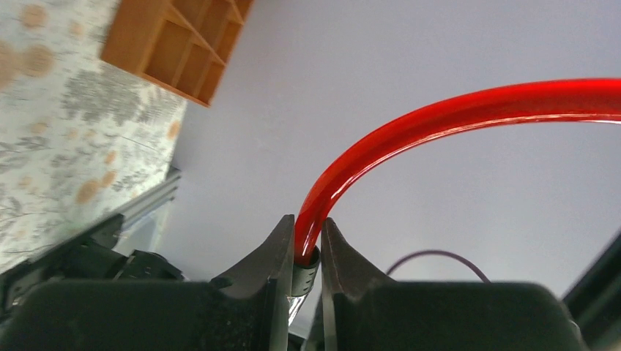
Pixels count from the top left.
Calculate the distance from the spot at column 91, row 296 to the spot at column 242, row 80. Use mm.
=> 683
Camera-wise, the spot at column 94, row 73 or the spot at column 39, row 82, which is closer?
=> spot at column 39, row 82
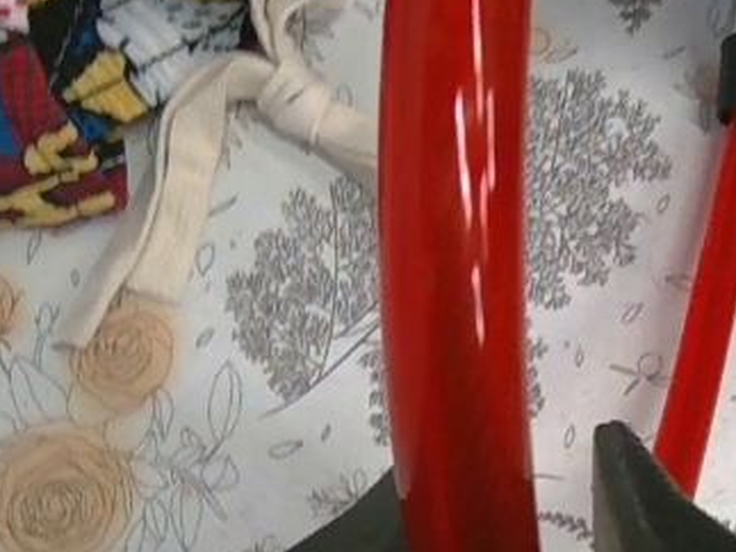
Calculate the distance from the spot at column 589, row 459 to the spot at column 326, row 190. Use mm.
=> 103
